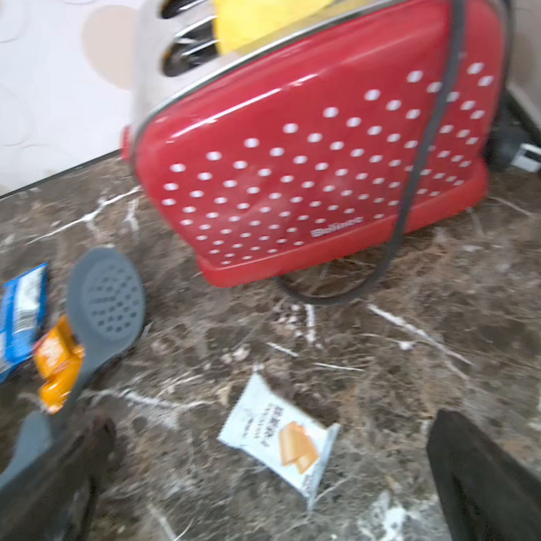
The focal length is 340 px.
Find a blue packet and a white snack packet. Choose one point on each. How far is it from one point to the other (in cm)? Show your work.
Blue packet: at (26, 289), depth: about 40.0 cm
White snack packet: at (269, 429), depth: about 26.3 cm
Gap across the image: about 30.4 cm
Depth gap = 40.0 - 26.3 = 13.7 cm
Distance = sqrt(gap across the image^2 + depth gap^2) = sqrt(30.4^2 + 13.7^2) = 33.3 cm
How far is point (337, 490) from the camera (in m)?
0.245
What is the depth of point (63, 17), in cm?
39.2
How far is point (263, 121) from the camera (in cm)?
19.1
